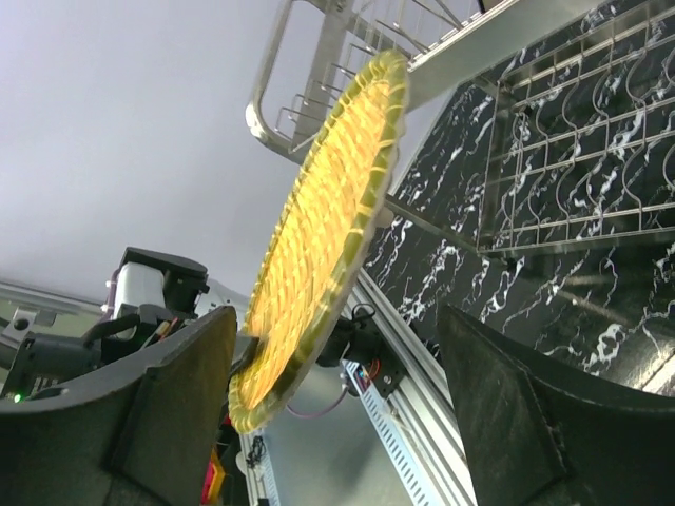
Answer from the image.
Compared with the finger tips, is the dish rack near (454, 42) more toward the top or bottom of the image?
Top.
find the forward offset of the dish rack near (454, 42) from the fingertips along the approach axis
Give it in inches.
About 6.4 in.
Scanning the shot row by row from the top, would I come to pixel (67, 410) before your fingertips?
No.
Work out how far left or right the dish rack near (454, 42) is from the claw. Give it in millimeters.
Right 66 mm.
